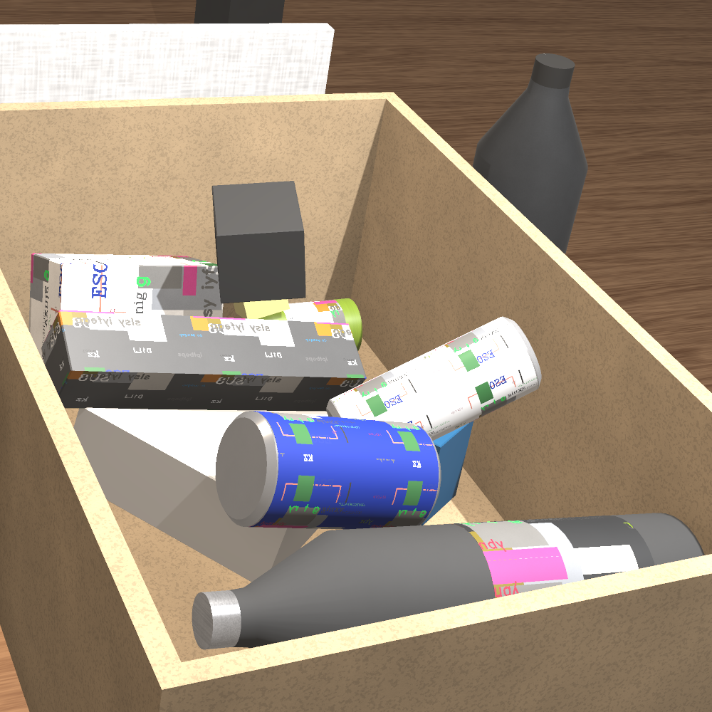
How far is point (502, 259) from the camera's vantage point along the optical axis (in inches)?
41.91

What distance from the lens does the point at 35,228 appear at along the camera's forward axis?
3.723ft

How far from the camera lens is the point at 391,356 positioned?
49.09 inches

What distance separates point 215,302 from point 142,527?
0.172 m

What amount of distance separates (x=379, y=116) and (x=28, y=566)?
541 millimetres

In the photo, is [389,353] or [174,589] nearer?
[174,589]

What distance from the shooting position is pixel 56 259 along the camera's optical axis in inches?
40.15

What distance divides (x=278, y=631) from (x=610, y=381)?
0.317 meters

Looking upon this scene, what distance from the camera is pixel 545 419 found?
3.391ft

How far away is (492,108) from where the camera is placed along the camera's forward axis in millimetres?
4084

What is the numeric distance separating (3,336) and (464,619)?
32.6 centimetres

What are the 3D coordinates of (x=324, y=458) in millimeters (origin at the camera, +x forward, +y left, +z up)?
(810, 18, -58)

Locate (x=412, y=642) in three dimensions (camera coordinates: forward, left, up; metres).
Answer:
(0.663, -0.026, -0.132)

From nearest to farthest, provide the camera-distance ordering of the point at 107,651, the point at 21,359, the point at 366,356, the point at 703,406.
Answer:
the point at 107,651
the point at 21,359
the point at 703,406
the point at 366,356

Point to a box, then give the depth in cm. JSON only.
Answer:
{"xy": [259, 242], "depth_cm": 98.8}

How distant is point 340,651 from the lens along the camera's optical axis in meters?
0.646

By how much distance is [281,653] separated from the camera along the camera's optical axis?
0.638 metres

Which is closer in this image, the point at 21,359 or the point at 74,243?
the point at 21,359
